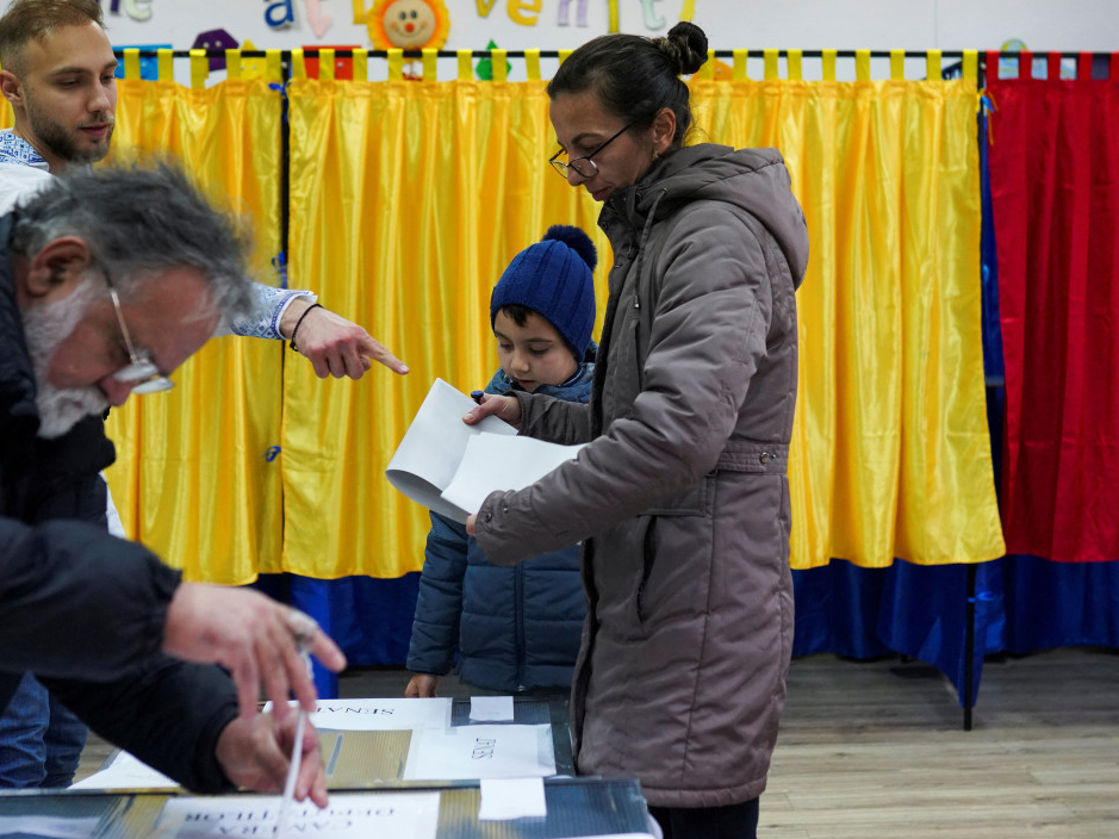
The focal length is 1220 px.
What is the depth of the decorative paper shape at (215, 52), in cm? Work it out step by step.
Opposite edges: (195, 37), (225, 67)
Real size ~ 14.9 cm
Size in the image = sqrt((225 - 195)**2 + (67 - 37)**2) = 42 px
Distance from the camera = focal length * real size / size in the image = 1220 * 14.9 / 42 = 432.8 cm
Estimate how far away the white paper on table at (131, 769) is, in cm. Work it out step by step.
Opposite edges: (71, 787), (178, 785)
Real size ~ 11.4 cm
Size in the image = sqrt((178 - 71)**2 + (787 - 785)**2) = 107 px
Distance from the camera = focal length * real size / size in the image = 1220 * 11.4 / 107 = 130.0 cm
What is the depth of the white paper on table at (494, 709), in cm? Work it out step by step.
Opposite edges: (470, 709), (514, 709)
Real size ~ 5.3 cm
Size in the image = 514 - 470 = 44 px
Distance from the camera = focal length * real size / size in the image = 1220 * 5.3 / 44 = 147.0 cm
